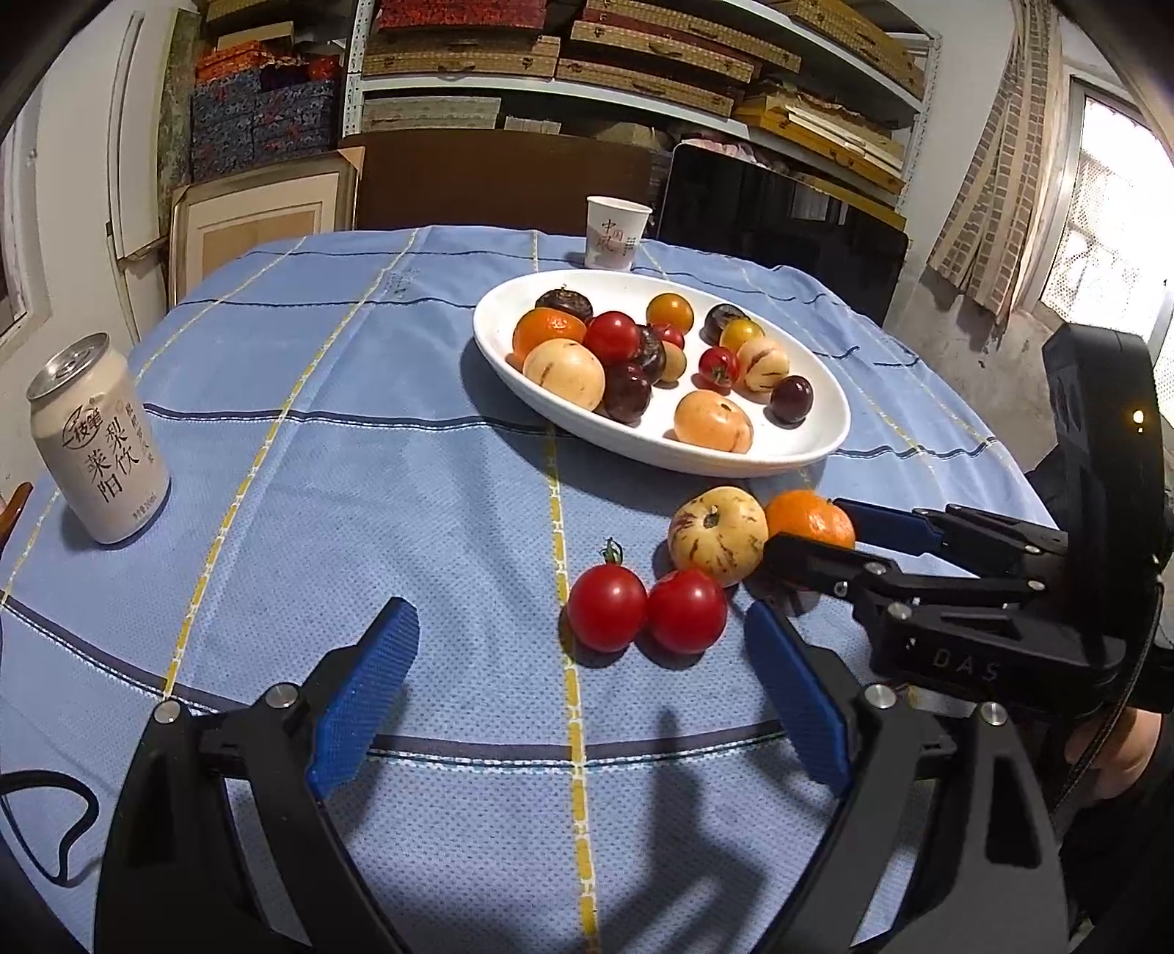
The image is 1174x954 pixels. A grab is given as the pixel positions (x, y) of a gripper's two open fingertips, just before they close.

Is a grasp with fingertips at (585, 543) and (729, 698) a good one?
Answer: Yes

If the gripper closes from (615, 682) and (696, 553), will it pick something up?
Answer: No

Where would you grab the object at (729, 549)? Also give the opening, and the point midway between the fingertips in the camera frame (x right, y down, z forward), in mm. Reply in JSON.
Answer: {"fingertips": [[646, 525], [759, 611]], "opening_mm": 59, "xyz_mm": [49, 34, 175]}

